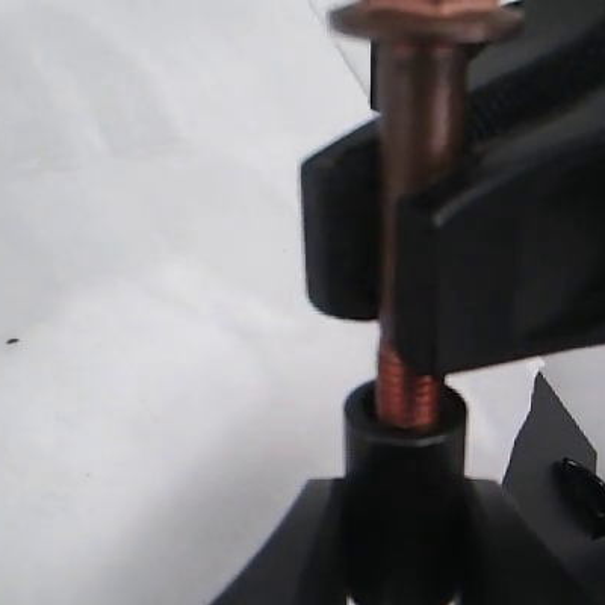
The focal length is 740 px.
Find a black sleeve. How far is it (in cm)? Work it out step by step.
Position in the image: (403, 507)
Endpoints: (341, 502), (465, 502)
Size in pixels = 465 - 341 = 124 px
Real size ≈ 1.7 cm
Distance from the camera = focal length · real size / size in pixels = 740 · 1.7 / 124 = 10.1 cm
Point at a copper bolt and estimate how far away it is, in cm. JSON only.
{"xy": [419, 124], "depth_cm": 7.9}
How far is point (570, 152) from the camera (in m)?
0.086
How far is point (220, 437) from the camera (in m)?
0.314
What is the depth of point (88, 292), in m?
0.296
